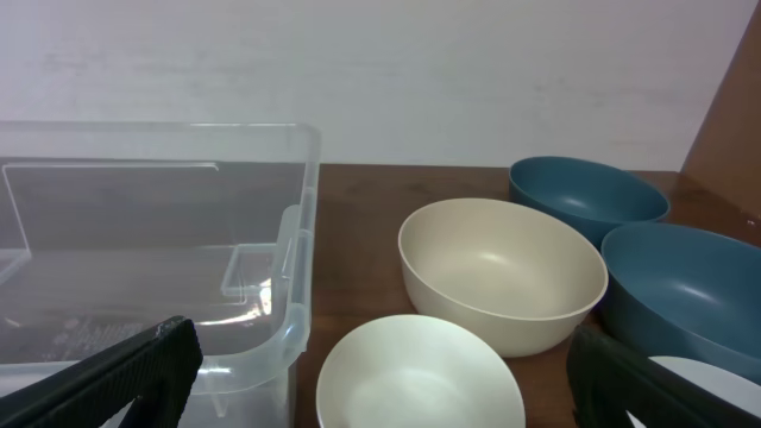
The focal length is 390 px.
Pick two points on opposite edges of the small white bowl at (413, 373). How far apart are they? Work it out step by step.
Physical size: about 11.6 cm
Edge pixels: (321, 371), (509, 371)
Size in the image = 509 - 321 = 188 px
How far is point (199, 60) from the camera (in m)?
0.516
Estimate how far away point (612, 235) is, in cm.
35.1
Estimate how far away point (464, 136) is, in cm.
59.9
